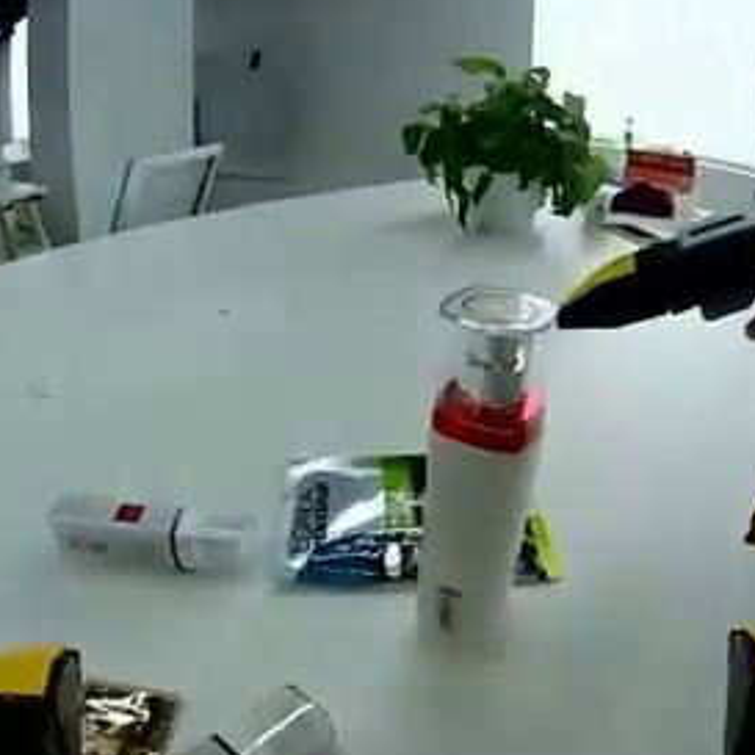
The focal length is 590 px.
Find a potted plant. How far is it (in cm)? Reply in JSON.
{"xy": [504, 153], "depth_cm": 96.0}
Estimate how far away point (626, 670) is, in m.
0.242
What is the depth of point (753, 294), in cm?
22.6
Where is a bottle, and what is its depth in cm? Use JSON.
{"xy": [488, 424], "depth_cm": 20.4}
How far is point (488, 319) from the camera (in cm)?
19.8
